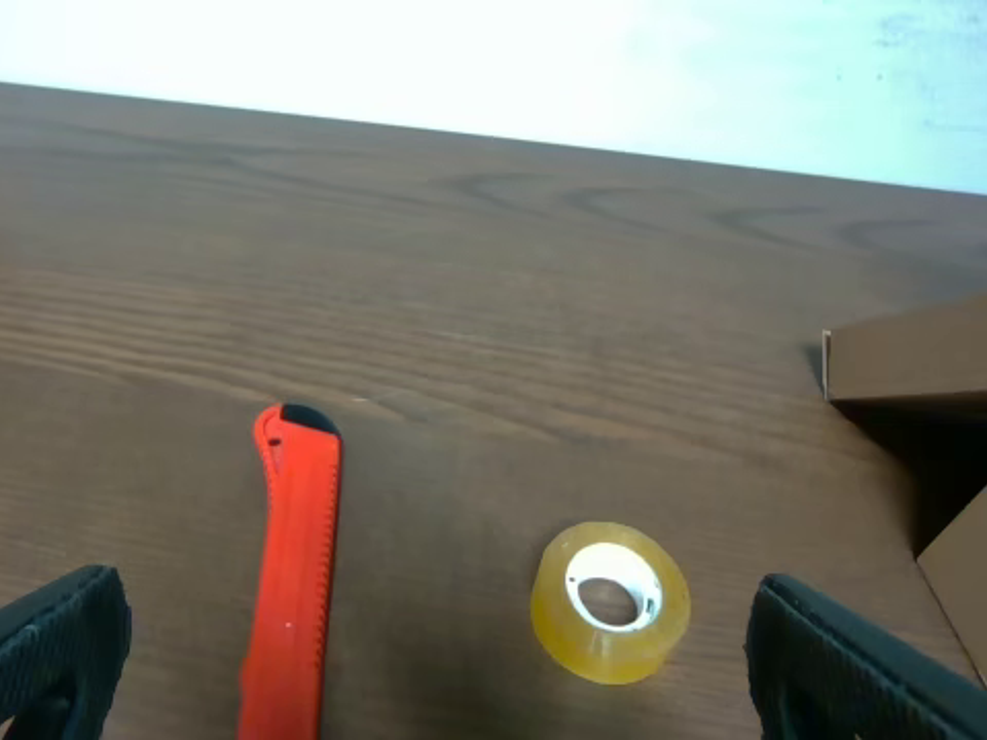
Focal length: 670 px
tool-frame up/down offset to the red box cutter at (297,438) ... Down 7.7cm
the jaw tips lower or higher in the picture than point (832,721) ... Higher
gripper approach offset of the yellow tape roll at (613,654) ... 8.8cm
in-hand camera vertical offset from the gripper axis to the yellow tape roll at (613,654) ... Down 11.1cm
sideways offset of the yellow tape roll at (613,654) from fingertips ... Right 6.1cm
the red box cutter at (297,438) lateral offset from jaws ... Left 5.7cm
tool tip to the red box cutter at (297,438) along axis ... 16.9cm
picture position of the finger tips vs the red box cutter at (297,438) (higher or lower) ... Lower
